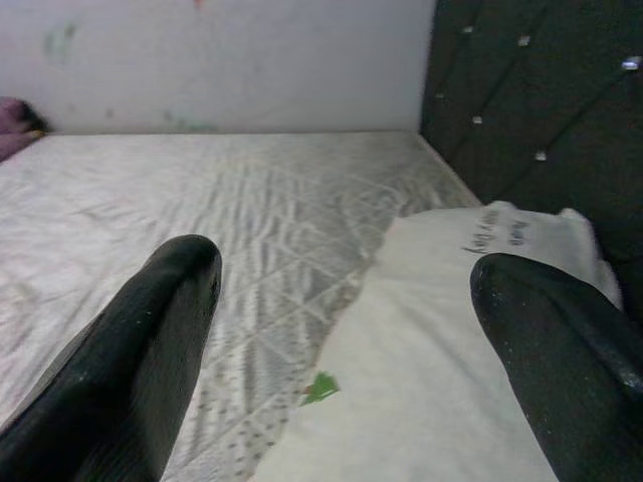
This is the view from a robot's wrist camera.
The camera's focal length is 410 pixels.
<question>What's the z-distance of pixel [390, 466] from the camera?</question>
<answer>306 mm</answer>
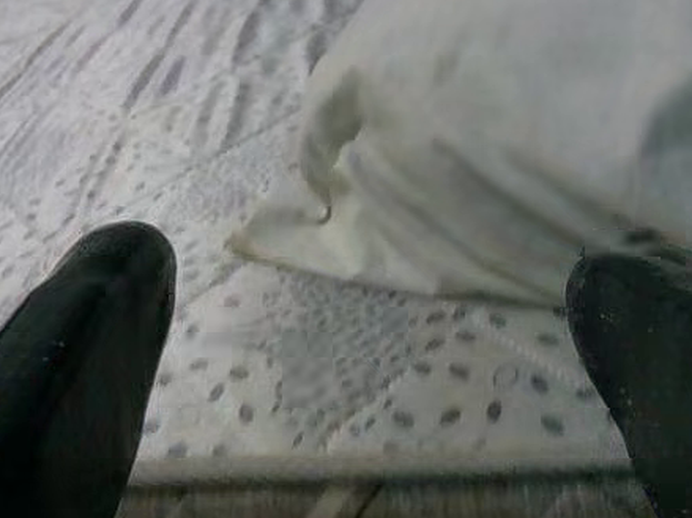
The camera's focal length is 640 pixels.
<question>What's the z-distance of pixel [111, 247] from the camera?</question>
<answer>87 mm</answer>
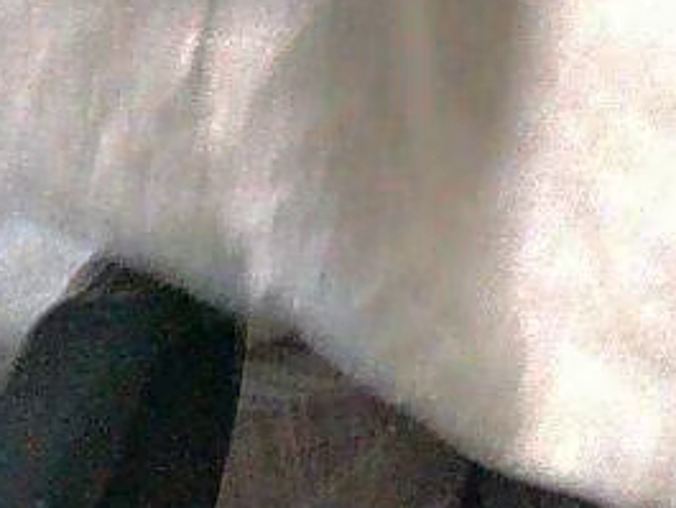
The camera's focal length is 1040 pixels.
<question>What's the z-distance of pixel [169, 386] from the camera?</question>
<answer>73 mm</answer>
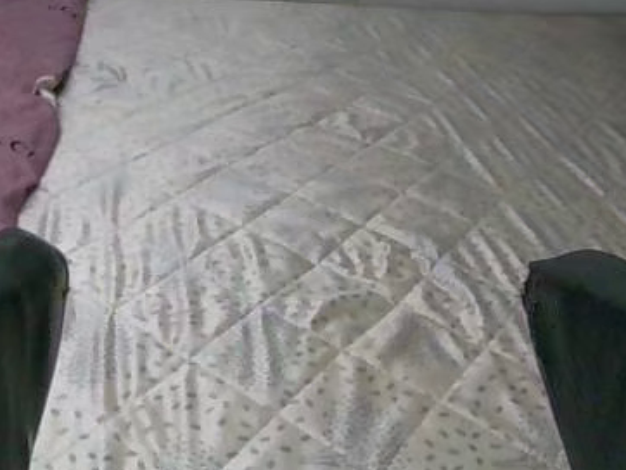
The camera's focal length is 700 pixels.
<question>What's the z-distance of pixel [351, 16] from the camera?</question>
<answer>1401 mm</answer>
